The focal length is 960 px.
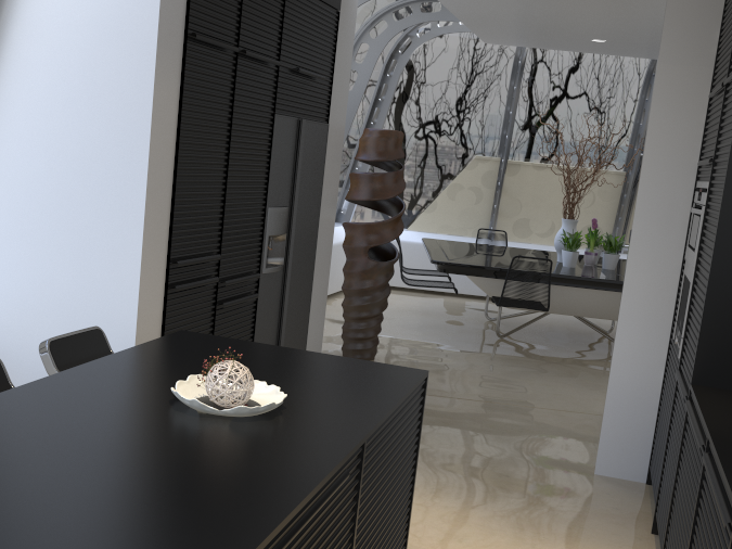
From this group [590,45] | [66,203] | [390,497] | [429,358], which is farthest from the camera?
[590,45]

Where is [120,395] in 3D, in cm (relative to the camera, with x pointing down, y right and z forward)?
(35, -71, 276)

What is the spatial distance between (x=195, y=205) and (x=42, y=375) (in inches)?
43.9

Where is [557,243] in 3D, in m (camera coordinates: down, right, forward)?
(-0.30, 1.90, 9.68)

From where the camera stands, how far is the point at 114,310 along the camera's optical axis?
14.4 ft

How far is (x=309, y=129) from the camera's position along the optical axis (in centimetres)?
625

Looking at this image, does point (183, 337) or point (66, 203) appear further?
point (66, 203)

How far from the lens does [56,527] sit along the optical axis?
1796mm

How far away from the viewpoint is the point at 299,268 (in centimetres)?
643

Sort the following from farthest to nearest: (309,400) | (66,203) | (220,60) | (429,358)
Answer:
(429,358)
(220,60)
(66,203)
(309,400)

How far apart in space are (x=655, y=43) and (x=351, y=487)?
7640 mm

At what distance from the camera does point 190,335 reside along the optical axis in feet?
12.2

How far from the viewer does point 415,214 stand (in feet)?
40.6

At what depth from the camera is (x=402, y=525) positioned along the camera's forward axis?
351cm

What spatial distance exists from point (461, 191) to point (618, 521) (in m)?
7.78

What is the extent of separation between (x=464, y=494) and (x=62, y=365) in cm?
227

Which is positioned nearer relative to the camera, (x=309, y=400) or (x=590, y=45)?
(x=309, y=400)

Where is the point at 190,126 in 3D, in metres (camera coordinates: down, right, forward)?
(-0.71, -0.85, 4.62)

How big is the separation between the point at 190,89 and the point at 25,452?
2699 mm

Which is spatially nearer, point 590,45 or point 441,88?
point 590,45

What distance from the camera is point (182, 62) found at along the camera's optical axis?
14.6 ft

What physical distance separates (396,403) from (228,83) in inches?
99.4

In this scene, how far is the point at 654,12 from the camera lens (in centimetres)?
752
